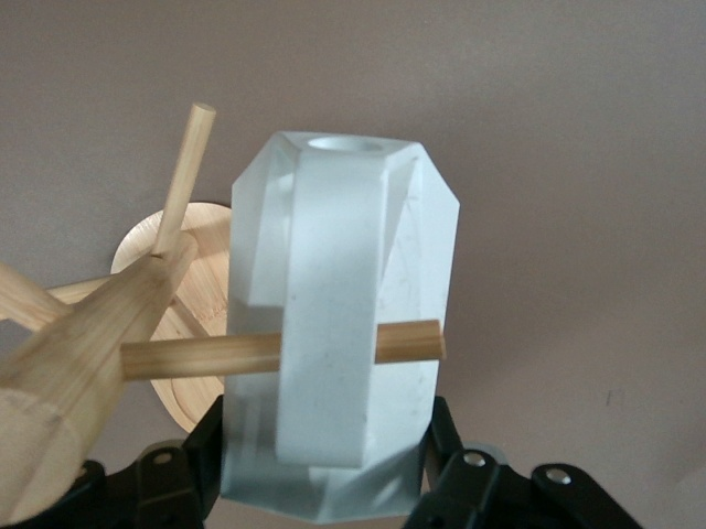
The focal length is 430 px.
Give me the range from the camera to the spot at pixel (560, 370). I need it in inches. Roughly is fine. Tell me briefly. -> Looks like 19 inches.
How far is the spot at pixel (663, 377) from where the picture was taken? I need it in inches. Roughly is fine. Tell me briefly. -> About 21 inches.
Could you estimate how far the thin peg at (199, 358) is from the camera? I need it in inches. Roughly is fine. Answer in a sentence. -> The thin peg at (199, 358) sits about 4 inches away.
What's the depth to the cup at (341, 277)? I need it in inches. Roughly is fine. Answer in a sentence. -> It's 4 inches away.
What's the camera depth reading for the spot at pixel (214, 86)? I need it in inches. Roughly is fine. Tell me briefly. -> Close to 13 inches.
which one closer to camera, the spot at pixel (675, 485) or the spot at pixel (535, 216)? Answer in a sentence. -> I'd say the spot at pixel (535, 216).
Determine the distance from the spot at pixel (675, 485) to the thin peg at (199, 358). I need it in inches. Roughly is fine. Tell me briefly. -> Approximately 28 inches.
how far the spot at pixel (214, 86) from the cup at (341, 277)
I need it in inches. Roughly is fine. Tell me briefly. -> About 11 inches apart.
